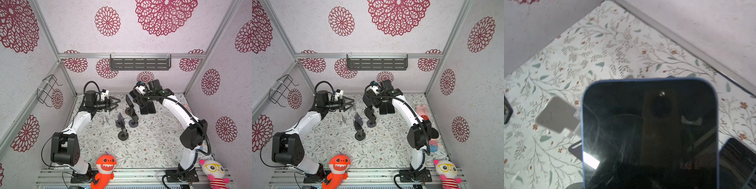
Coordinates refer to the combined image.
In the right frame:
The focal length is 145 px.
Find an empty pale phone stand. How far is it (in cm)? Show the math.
Pixel: (555, 115)
Endpoints: (555, 131), (568, 103)
Size in the image = sqrt((568 - 555)^2 + (131 - 103)^2) = 31 px
Physical size: about 6.5 cm
Depth = focal length * physical size / size in the image = 145 * 6.5 / 31 = 30.4 cm
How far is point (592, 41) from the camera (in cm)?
49.7
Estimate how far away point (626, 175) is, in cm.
7.6
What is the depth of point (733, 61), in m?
0.406
